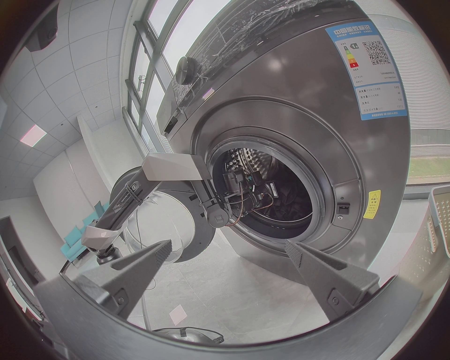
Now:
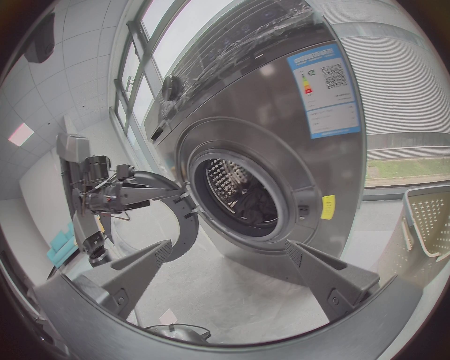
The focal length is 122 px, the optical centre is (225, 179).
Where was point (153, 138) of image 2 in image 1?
[167, 131]
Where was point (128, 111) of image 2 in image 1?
[141, 110]
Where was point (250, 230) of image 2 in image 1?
[273, 230]
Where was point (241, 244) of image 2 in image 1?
[259, 245]
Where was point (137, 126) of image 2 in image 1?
[150, 124]
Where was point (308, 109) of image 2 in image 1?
[356, 85]
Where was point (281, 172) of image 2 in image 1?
[321, 162]
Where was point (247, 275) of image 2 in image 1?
[264, 277]
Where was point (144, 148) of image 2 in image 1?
[159, 146]
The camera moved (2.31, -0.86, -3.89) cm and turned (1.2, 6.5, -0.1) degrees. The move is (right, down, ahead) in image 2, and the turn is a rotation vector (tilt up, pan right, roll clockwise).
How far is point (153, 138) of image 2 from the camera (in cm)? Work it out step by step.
Same point in image 1: (167, 131)
Lens distortion: too large to triangulate
Depth ~ 39.6 cm
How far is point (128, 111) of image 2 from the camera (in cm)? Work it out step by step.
Same point in image 1: (141, 110)
Lens distortion: too large to triangulate
Depth ~ 187.9 cm
